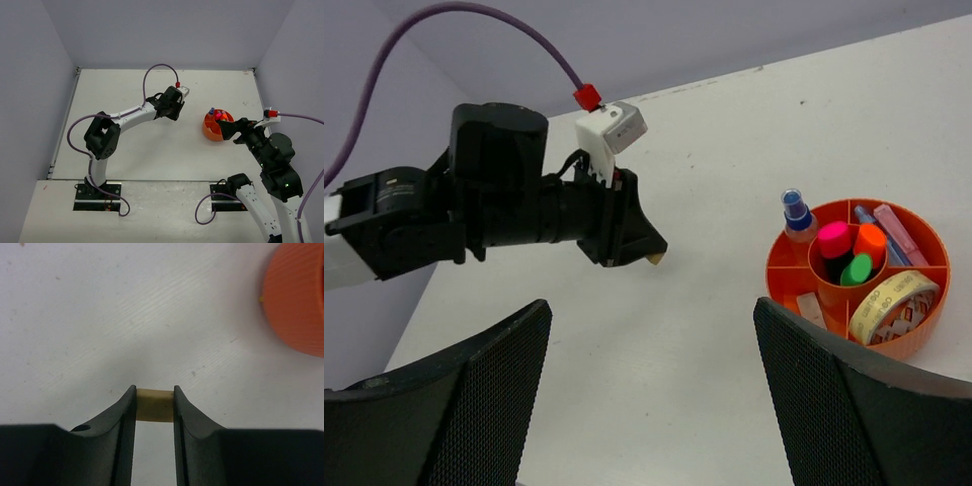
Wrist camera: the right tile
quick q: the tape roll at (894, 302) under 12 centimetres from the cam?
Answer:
No
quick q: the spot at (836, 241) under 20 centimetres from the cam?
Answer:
No
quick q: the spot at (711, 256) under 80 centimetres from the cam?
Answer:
Yes
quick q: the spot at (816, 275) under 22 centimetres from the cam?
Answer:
No
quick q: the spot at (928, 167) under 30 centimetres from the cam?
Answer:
No
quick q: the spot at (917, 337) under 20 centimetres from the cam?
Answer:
No
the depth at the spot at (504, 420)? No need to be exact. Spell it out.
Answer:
Ten centimetres
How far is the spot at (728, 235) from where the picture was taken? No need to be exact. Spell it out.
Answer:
Fifty-four centimetres
